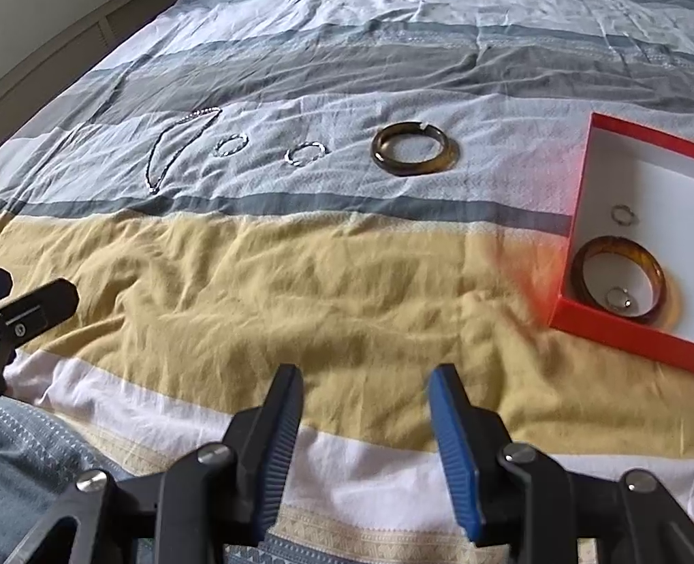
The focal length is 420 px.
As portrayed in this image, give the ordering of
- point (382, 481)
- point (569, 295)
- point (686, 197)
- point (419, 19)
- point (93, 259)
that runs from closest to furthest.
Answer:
point (382, 481), point (569, 295), point (686, 197), point (93, 259), point (419, 19)

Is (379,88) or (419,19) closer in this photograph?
(379,88)

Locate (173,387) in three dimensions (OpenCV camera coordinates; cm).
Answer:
(-11.8, 7.2, 26.0)

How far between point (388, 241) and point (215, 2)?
108.5cm

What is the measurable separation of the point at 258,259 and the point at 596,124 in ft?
1.036

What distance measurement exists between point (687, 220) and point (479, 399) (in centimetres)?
24.3

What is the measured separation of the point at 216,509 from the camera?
2.57 inches

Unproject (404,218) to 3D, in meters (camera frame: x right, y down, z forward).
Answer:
(0.045, -0.049, 0.320)

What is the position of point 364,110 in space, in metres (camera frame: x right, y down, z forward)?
(0.018, -0.186, 0.428)

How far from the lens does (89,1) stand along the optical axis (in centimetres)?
120.6

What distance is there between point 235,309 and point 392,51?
17.07 inches

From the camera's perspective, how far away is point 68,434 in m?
0.237

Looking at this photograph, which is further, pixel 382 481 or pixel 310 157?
pixel 310 157

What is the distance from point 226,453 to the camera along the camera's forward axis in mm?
78

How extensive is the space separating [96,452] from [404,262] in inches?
10.10

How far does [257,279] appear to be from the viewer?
30.6 centimetres

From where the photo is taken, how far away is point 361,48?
21.16 inches

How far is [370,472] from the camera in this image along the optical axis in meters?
0.219

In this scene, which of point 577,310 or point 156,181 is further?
point 156,181

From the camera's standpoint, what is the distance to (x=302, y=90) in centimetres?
48.1

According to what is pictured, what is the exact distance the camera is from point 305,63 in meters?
0.531

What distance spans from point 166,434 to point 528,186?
0.330 meters

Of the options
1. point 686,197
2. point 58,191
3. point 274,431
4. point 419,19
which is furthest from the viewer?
point 419,19
